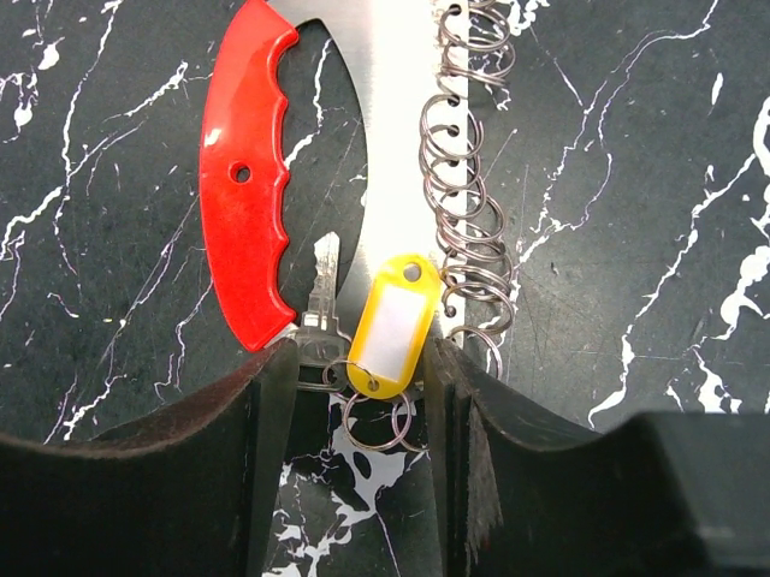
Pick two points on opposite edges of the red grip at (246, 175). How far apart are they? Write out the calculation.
Physical size ≈ 3.0 cm
Opposite edges: (200, 175), (287, 176)
Size in the image = √((287 − 200)² + (176 − 175)²) = 87 px
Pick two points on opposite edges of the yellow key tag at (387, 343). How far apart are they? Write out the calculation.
Physical size ≈ 4.9 cm
Opposite edges: (369, 397), (418, 255)
Size in the image = √((418 − 369)² + (397 − 255)²) = 150 px
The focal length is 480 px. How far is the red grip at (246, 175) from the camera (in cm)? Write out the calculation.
Distance from the camera = focal length × physical size / size in the image = 480 × 3.0 / 87 = 16.6 cm
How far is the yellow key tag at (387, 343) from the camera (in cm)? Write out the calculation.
Distance from the camera = focal length × physical size / size in the image = 480 × 4.9 / 150 = 15.7 cm
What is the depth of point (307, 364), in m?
0.162
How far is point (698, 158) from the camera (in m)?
0.157
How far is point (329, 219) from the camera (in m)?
0.161
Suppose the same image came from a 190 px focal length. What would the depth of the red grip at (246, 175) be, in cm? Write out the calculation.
Distance from the camera = focal length × physical size / size in the image = 190 × 3.0 / 87 = 6.6 cm
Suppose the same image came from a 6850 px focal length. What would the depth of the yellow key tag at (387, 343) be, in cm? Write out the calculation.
Distance from the camera = focal length × physical size / size in the image = 6850 × 4.9 / 150 = 223.8 cm
